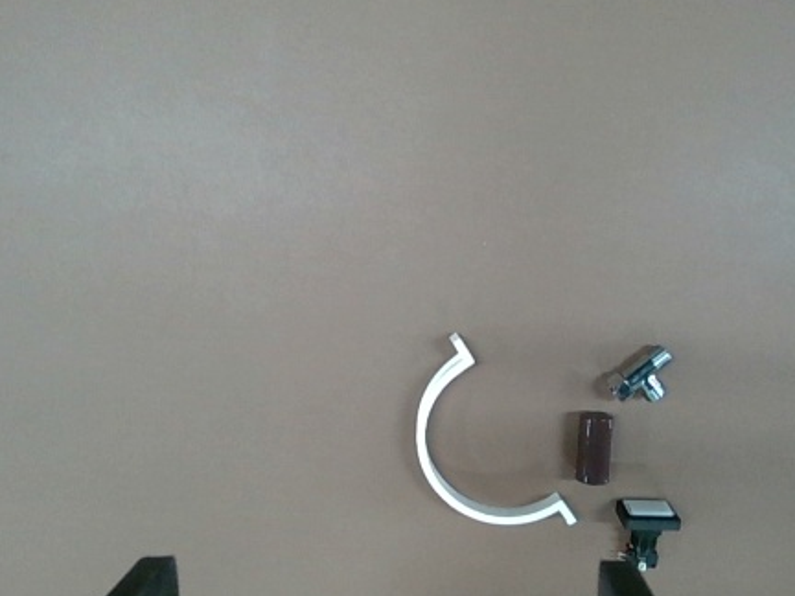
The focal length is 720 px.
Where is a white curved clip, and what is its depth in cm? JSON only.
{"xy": [551, 506], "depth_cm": 63.4}
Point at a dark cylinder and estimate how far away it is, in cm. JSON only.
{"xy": [593, 466], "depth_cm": 62.9}
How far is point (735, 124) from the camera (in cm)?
61.7
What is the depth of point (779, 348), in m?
0.645
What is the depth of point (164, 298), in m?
0.620
